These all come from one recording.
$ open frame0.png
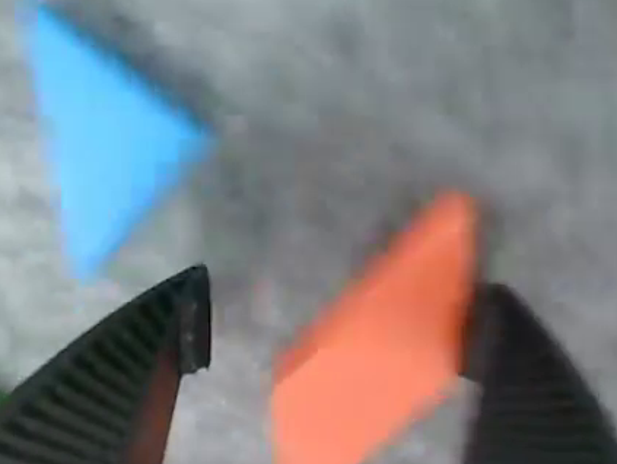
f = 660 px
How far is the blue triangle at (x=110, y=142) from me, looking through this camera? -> 10.3 centimeters
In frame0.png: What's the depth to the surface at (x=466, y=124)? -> 11.3 centimeters
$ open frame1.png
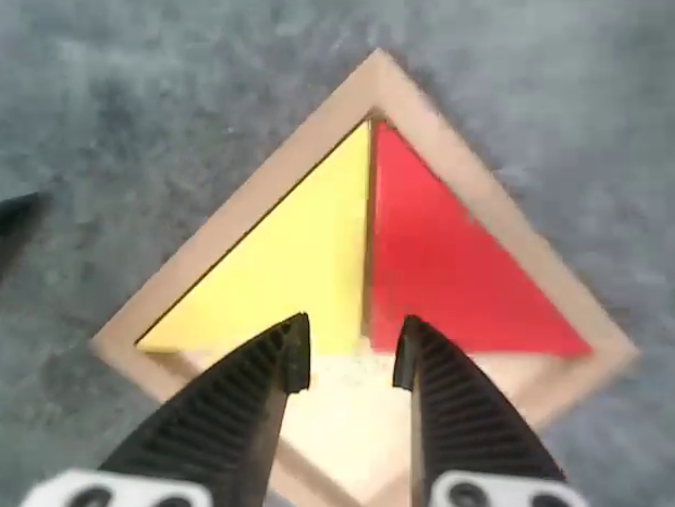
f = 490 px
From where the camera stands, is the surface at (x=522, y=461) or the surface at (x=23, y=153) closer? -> the surface at (x=522, y=461)
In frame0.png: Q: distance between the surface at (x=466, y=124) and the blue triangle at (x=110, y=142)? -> 6.0 centimeters
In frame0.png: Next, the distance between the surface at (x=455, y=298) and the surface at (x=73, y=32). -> 7.7 centimeters
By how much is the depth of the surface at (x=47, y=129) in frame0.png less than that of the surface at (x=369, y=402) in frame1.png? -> 6.2 centimeters
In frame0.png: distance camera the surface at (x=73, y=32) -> 9.7 centimeters
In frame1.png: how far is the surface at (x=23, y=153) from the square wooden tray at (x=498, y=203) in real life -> 13.3 centimeters
